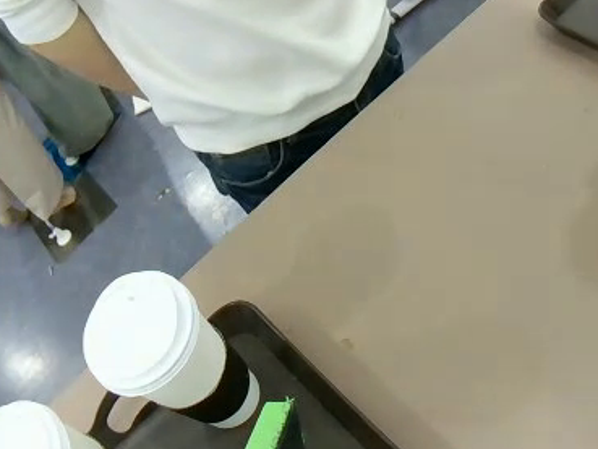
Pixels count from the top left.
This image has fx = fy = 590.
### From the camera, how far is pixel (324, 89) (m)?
0.673 m, roughly.

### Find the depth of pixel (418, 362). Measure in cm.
49.2 cm, roughly.

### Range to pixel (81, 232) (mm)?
Around 1937 mm.

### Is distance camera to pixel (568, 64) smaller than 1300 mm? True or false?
true

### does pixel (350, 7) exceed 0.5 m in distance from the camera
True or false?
true

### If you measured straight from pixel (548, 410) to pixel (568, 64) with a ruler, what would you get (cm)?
Close to 39.4 cm.

